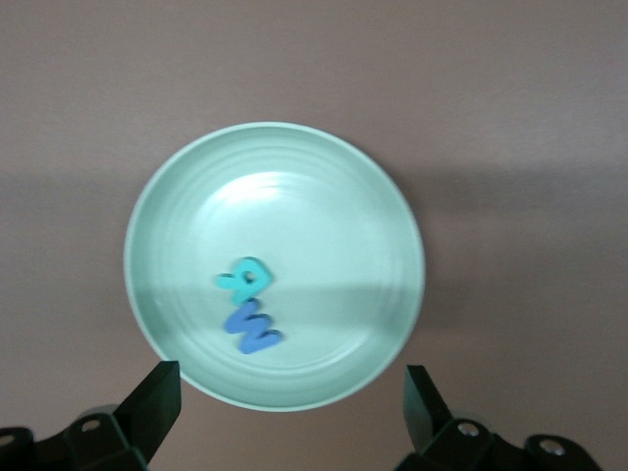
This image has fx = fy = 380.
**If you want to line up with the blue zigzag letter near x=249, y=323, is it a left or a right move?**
left

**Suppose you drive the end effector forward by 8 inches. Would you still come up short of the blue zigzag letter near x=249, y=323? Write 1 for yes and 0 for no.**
0

